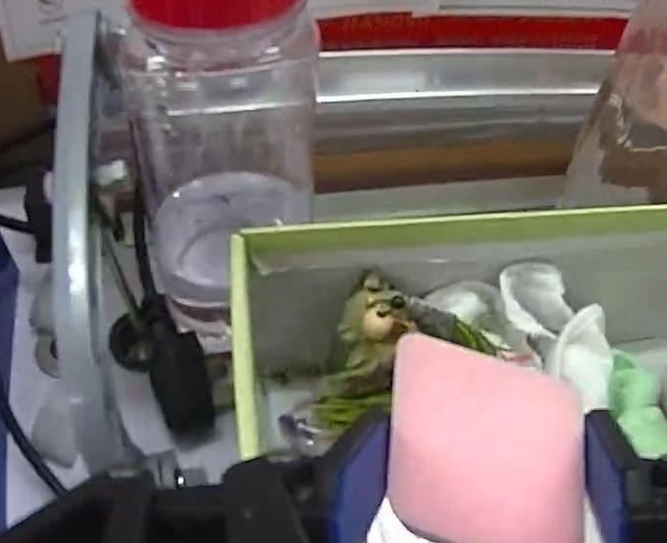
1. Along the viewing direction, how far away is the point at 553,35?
36.8 centimetres
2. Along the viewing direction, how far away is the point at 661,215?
25.7 centimetres
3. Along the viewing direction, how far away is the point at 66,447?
27.8 centimetres
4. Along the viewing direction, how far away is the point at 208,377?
28.6 centimetres
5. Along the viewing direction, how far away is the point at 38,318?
31.7 centimetres
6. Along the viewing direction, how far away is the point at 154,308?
29.8 centimetres
